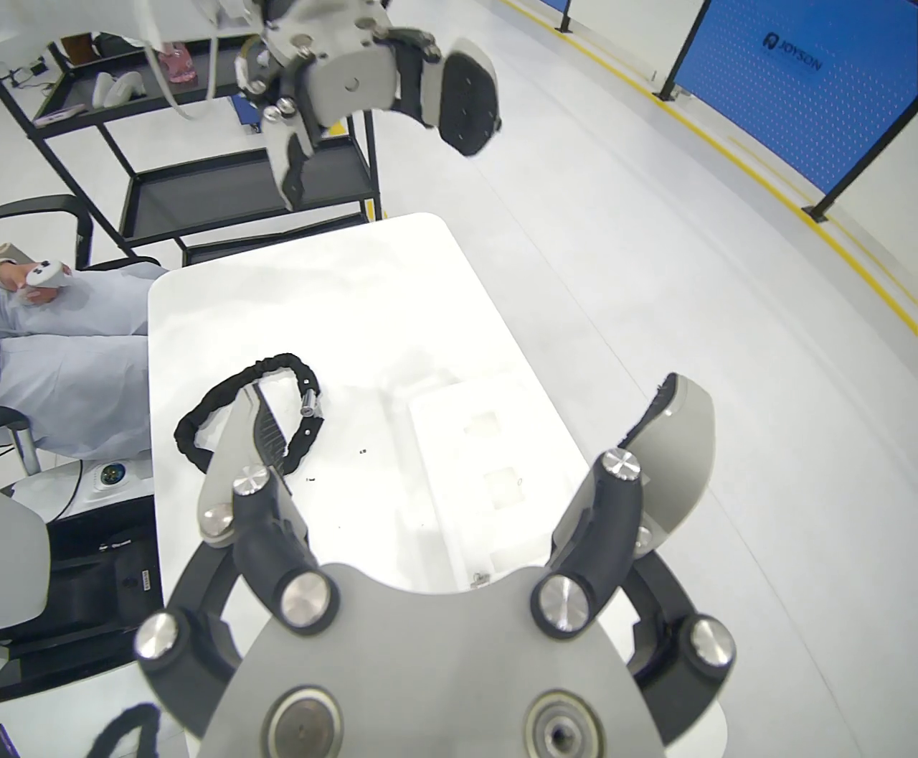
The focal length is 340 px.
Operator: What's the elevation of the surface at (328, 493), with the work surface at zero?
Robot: Approximately 0.0 inches.
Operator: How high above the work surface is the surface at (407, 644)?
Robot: Approximately 17.8 inches.
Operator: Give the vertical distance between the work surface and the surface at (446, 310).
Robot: Approximately 0.0 inches.
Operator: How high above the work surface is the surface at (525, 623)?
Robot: Approximately 17.8 inches.
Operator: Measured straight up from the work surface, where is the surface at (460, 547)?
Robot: Approximately 1.4 inches.
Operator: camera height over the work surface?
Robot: Approximately 20.6 inches.
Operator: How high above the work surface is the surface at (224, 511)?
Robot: Approximately 16.8 inches.
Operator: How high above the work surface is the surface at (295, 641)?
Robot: Approximately 17.7 inches.
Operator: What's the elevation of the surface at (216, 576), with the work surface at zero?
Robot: Approximately 16.8 inches.
